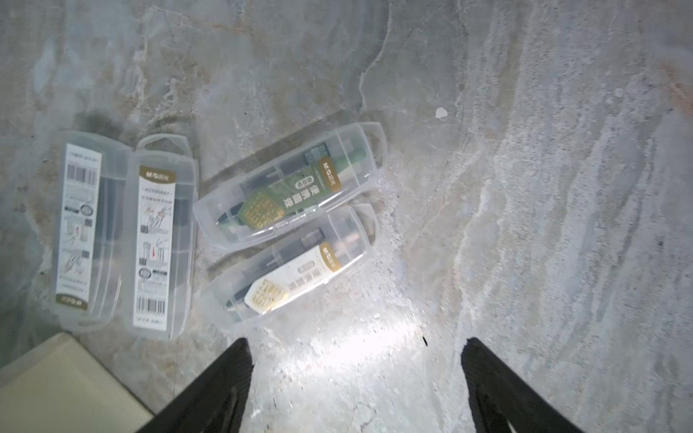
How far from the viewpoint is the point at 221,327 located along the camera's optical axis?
195 mm

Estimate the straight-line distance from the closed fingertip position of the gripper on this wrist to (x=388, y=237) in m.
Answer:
0.100

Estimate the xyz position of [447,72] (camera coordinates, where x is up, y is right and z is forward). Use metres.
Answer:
(0.092, 0.067, 0.169)

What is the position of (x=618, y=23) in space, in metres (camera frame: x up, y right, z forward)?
(0.120, 0.181, 0.164)

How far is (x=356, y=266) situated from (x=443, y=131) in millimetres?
112

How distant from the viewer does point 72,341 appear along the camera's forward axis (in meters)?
0.199

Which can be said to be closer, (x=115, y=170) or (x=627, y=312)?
(x=115, y=170)

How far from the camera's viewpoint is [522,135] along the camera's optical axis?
6.84 inches

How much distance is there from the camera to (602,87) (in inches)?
6.65

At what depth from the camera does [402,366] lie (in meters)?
0.198

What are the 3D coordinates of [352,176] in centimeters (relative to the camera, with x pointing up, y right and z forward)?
(2.4, 0.1, 16.4)

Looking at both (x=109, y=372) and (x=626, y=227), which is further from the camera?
(x=109, y=372)

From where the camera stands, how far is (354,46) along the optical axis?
0.168 metres

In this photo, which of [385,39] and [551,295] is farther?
[551,295]

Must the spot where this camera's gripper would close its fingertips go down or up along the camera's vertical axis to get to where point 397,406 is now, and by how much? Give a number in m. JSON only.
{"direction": "down", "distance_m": 0.100}

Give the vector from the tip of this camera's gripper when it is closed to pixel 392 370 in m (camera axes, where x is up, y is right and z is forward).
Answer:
(-0.068, 0.033, 0.104)

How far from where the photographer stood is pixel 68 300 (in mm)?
180

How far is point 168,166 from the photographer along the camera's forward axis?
6.42 inches

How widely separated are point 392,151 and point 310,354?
163 millimetres

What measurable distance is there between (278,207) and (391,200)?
3.21 inches

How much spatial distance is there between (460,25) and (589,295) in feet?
0.697

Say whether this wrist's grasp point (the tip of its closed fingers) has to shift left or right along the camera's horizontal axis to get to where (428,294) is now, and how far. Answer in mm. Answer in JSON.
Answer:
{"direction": "right", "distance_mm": 59}

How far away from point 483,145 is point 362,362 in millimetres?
182

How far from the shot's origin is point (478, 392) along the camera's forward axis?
86mm

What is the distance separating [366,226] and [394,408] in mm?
148
